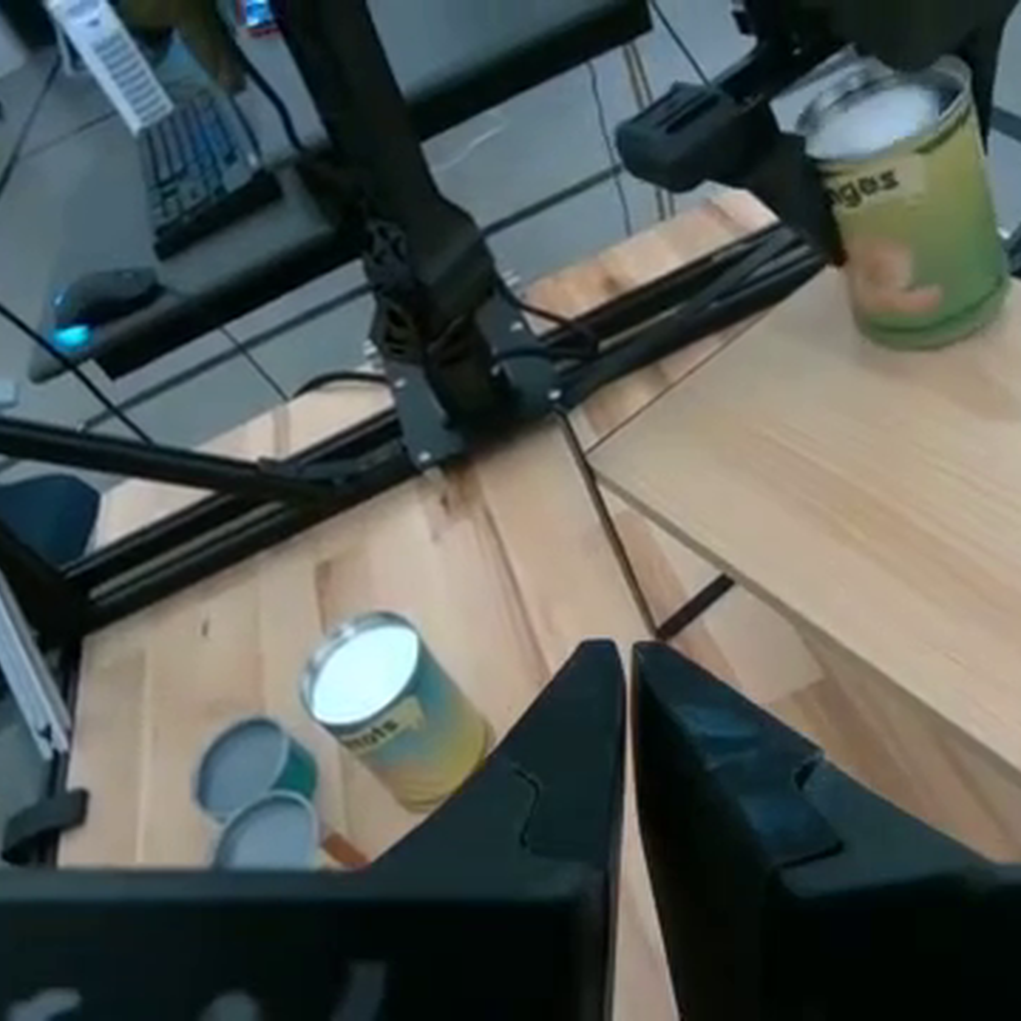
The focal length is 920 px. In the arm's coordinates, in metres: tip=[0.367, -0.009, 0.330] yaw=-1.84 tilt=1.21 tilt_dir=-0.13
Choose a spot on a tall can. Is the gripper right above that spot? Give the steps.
Tall can: pixel (914, 208)
Spot straight below the gripper: below the picture
Offset right in the picture: about 0.103 m
Offset up in the picture: about 0.278 m
Picture right, in the arm's axes = (cos(yaw), sin(yaw)) = (cos(-1.84), sin(-1.84)) = (-0.266, -0.964)
Picture up, in the arm's axes = (-sin(yaw), cos(yaw)) = (0.964, -0.266)
Move = offset right * picture right + offset up * picture up = 0.103 * (-0.266, -0.964) + 0.278 * (0.964, -0.266) = (0.241, -0.173) m
New position = tip + move = (0.367, -0.009) + (0.241, -0.173) = (0.608, -0.182) m
Distance to move = sqrt(0.241^2 + (-0.173)^2) = 0.297 m
Lined up (within 0.02 m)? 0.297 >= 0.02, so no
